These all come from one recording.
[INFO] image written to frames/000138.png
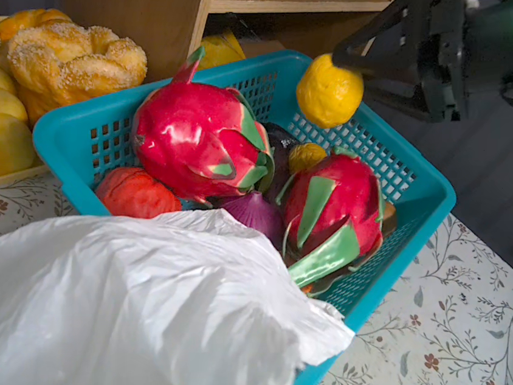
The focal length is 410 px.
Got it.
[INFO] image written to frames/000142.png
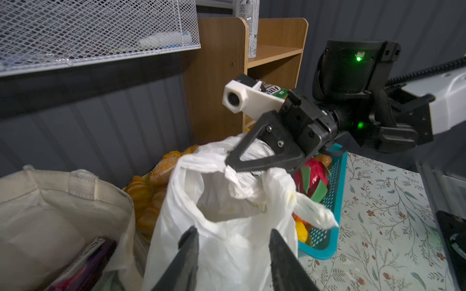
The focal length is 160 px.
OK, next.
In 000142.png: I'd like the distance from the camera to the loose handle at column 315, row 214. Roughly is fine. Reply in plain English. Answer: The camera depth at the loose handle at column 315, row 214 is 12cm.
